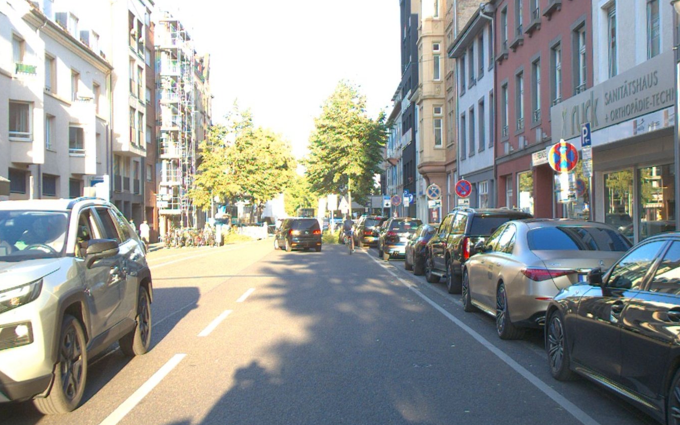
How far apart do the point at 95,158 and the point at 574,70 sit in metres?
28.3

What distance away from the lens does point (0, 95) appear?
32.8 m

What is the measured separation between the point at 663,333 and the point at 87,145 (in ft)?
134

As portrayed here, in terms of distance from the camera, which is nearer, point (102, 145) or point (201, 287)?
point (201, 287)

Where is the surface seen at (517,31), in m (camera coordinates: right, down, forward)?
(6.40, -6.22, 29.25)

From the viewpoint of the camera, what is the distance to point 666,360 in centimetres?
538

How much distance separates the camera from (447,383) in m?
7.43

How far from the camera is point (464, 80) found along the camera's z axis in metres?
41.0

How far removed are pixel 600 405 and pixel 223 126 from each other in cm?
6162

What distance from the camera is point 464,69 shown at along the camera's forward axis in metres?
40.9

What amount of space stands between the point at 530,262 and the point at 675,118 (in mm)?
4764

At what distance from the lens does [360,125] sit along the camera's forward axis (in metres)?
55.4

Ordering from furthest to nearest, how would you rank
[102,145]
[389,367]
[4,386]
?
[102,145]
[389,367]
[4,386]

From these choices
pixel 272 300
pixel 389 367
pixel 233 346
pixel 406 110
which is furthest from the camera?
pixel 406 110

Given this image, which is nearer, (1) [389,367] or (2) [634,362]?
(2) [634,362]

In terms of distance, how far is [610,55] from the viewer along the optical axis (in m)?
20.0

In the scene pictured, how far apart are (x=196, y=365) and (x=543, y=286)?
4.06 m

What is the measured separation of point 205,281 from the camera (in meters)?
20.0

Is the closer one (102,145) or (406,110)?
(102,145)

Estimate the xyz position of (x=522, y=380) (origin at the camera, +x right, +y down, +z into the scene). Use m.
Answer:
(1.71, 1.50, 7.56)

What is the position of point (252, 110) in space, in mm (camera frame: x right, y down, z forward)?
(-7077, -7860, 65458)

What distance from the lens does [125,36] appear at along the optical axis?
165ft

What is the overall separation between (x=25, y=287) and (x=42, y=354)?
1.60ft
